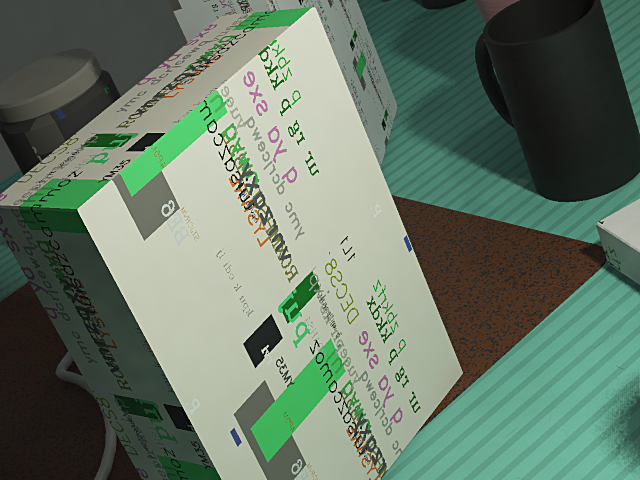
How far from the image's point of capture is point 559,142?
0.775 meters

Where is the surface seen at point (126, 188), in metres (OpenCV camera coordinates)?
(-0.074, -0.020, 0.520)

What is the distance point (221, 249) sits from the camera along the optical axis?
0.559 metres

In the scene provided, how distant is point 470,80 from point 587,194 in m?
0.224

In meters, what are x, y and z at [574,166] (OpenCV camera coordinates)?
(0.146, -0.042, 0.781)

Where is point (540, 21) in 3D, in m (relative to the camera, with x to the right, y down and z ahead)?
(0.130, -0.129, 0.805)

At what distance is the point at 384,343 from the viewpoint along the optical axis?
2.107 feet

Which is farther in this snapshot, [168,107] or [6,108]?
[6,108]

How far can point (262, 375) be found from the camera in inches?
22.87

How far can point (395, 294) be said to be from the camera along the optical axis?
64.7cm

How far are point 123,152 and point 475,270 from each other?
0.958 feet

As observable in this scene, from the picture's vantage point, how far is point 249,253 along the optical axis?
22.50 inches

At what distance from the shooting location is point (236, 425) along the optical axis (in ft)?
1.872

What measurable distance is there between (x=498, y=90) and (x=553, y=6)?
0.226ft

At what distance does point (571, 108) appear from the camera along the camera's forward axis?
762 millimetres

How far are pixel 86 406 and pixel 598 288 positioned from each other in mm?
305

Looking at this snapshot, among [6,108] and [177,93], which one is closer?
[177,93]

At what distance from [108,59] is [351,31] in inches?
125.74

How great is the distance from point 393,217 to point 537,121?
0.167 metres

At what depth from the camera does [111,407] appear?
584 mm

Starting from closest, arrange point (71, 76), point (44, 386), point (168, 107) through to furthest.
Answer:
1. point (168, 107)
2. point (44, 386)
3. point (71, 76)

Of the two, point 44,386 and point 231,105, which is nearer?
point 231,105

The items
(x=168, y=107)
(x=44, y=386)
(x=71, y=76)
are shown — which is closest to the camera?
(x=168, y=107)
